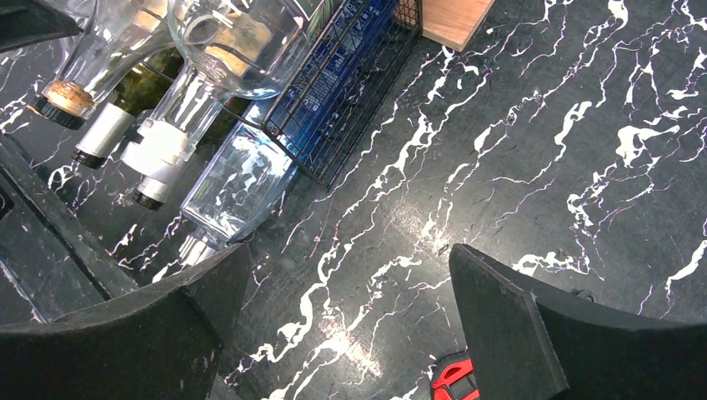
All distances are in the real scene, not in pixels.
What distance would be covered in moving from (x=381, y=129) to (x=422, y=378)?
24.0 centimetres

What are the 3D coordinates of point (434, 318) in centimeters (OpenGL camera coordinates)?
(7.2, -10.3, -32.4)

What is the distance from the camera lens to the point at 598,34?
0.354 metres

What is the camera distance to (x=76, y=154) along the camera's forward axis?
1.207 ft

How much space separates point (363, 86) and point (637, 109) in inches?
10.27

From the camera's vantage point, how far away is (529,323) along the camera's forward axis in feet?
0.270

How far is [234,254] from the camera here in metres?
0.130

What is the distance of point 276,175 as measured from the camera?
0.313m

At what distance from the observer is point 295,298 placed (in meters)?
0.352

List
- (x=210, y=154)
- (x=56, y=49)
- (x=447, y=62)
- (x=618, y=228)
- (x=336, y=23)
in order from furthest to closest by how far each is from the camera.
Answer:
1. (x=56, y=49)
2. (x=210, y=154)
3. (x=447, y=62)
4. (x=618, y=228)
5. (x=336, y=23)

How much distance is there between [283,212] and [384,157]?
0.119 meters

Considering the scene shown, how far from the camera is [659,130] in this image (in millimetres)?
324

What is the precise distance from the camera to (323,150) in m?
0.380

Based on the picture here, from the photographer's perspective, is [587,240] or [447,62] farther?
[447,62]

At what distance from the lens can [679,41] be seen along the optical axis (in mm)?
338

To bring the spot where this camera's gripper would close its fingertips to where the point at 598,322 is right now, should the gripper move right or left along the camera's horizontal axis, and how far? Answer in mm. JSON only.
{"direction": "right", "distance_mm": 46}

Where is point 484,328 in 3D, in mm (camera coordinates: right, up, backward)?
(40, -38, -110)

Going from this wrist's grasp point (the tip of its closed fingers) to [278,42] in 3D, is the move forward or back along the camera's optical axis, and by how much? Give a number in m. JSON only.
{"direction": "forward", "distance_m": 0.071}

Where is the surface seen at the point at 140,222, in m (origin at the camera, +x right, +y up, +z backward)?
(-0.241, -0.021, -0.405)

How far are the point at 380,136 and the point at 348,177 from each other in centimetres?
5.4

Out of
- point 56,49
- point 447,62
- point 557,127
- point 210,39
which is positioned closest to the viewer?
point 210,39

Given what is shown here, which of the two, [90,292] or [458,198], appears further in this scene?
[90,292]

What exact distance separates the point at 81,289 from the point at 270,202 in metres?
0.263

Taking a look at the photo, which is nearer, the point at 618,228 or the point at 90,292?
the point at 618,228

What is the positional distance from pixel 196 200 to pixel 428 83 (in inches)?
10.02

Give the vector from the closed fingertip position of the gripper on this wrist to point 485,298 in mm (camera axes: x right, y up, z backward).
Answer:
(42, -10, 40)

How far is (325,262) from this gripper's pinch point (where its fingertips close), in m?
0.211
